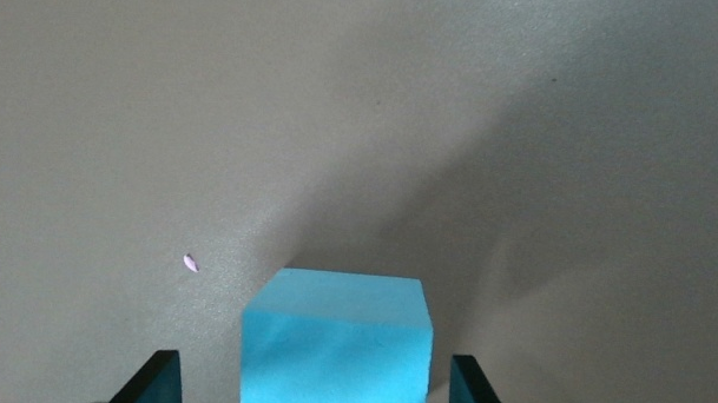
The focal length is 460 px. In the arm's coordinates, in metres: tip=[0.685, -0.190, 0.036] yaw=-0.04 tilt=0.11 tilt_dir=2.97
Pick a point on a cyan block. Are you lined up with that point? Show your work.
Cyan block: at (333, 371)
Where the gripper would land: (315, 378)
Offset right in the picture ~ 0.010 m
Offset up in the picture ~ 0.010 m
Picture right, in the arm's axes = (cos(yaw), sin(yaw)) = (cos(-0.04), sin(-0.04)) = (0.999, -0.040)
Picture up, in the arm's axes = (-sin(yaw), cos(yaw)) = (0.040, 0.999)
Move = offset right * picture right + offset up * picture up = 0.010 * (0.999, -0.040) + 0.010 * (0.040, 0.999) = (0.010, 0.010) m
Target = tip + move = (0.685, -0.190) + (0.010, 0.010) = (0.695, -0.180) m
Distance to move = sqrt(0.010**2 + 0.010**2) = 0.014 m
Lined up (within 0.02 m)? 0.014 < 0.02, so yes
